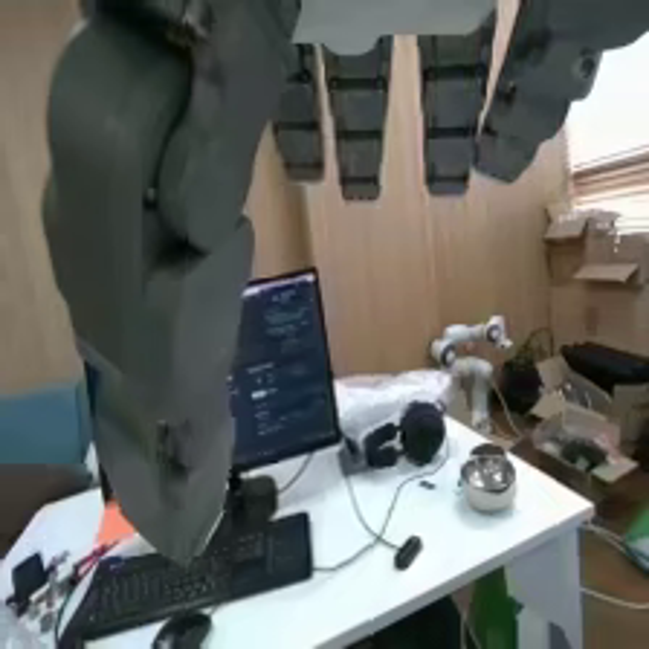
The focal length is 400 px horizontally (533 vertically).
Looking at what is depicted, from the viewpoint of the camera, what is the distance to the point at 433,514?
0.812 metres

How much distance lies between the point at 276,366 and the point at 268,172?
1.828 meters

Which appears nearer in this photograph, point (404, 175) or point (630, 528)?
point (630, 528)

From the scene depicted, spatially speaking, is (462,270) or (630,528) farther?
(462,270)

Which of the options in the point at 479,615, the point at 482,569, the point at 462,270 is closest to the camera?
the point at 482,569

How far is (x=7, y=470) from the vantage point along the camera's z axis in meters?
1.867

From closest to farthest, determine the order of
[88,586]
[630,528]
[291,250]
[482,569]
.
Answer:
[482,569], [88,586], [630,528], [291,250]

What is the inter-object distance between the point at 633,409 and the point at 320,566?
2.076 meters

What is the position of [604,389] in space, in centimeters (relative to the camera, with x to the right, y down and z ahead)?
(154.6, 28.3, 220.8)

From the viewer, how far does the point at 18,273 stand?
217.7cm

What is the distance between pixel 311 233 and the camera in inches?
97.74

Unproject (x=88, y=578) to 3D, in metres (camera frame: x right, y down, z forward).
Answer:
(-0.502, 0.402, 0.822)

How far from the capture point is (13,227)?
84.98 inches

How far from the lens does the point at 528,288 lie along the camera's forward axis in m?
3.219

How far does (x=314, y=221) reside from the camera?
2.480 metres

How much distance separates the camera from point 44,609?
2.521ft

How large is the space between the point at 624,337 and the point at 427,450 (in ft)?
8.334

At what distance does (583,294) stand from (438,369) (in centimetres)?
125.6

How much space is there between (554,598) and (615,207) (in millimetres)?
2909

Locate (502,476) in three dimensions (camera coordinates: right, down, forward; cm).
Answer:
(35.1, 23.4, 79.7)

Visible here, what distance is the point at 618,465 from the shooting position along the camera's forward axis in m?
1.860

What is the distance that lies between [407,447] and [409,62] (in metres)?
2.344

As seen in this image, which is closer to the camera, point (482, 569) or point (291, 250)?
point (482, 569)
